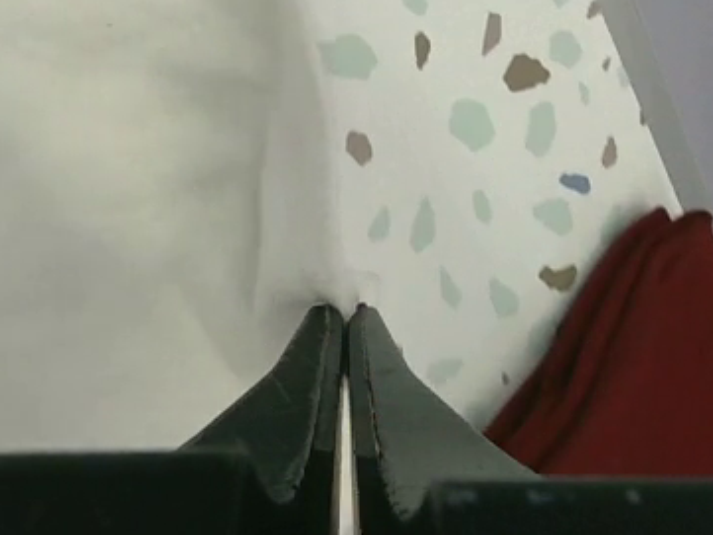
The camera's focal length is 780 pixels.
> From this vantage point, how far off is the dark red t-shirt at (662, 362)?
279 mm
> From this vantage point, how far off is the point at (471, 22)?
233 mm
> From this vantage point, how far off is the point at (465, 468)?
79 mm
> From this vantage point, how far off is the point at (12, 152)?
168 mm
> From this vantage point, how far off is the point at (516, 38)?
245 mm
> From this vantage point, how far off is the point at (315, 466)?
79 mm
